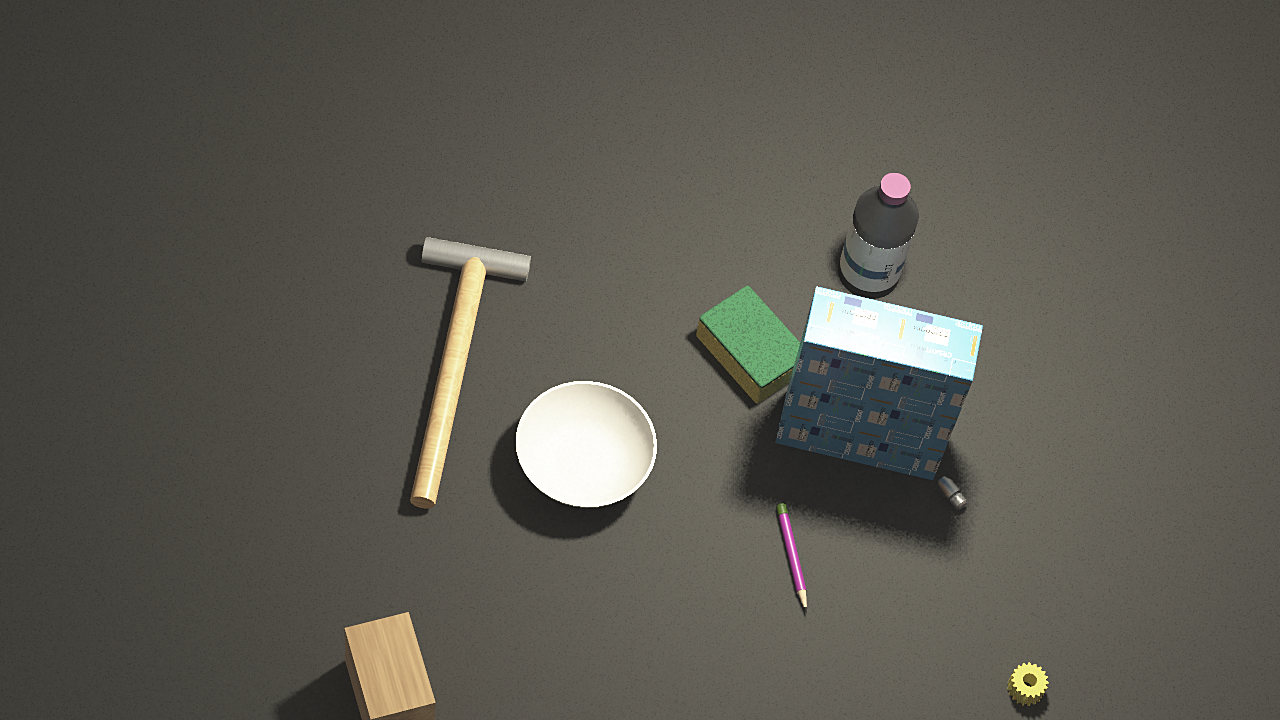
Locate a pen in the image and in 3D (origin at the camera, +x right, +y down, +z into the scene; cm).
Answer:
(792, 553), at (15.1, 19.1, 275.3)

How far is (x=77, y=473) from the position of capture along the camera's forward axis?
2.738m

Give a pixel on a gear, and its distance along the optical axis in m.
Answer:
[1028,677], 2.708 m

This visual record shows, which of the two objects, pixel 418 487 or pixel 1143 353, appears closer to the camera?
pixel 418 487

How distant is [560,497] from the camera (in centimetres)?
274.8

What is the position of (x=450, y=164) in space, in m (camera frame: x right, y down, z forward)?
(-0.201, -0.207, 2.950)

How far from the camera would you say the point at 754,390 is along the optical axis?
2.826m

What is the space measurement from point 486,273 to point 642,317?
168 millimetres

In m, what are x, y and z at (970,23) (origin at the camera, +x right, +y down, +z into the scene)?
(0.368, -0.375, 3.100)

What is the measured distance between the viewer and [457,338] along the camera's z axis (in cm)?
282.0

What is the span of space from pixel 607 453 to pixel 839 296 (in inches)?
11.88

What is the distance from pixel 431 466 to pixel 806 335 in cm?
40.0

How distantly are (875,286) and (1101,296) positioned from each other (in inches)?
9.76

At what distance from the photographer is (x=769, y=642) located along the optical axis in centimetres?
271.5

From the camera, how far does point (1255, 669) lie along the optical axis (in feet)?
9.010

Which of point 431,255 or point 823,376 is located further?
point 431,255

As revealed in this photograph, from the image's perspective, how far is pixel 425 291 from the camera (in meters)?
2.873

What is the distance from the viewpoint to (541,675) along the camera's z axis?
105.41 inches
